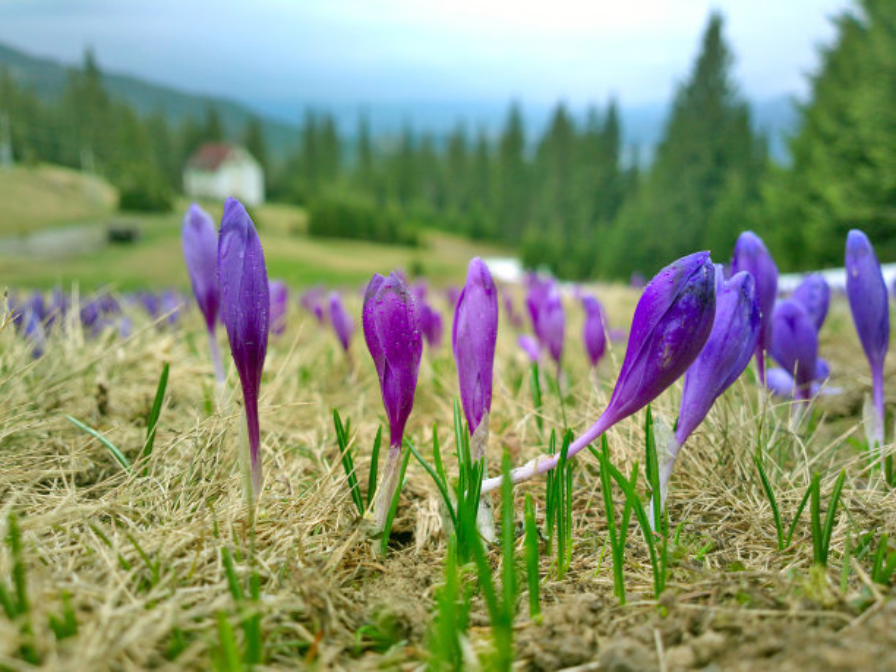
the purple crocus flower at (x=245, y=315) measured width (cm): 1.6
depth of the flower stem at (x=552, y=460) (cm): 32.7
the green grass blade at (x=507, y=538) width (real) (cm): 0.4
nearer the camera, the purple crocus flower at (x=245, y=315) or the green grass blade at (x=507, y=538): green grass blade
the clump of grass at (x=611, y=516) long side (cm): 5.3
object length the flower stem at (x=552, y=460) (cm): 5.1
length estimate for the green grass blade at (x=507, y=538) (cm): 4.7
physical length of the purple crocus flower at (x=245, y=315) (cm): 9.9
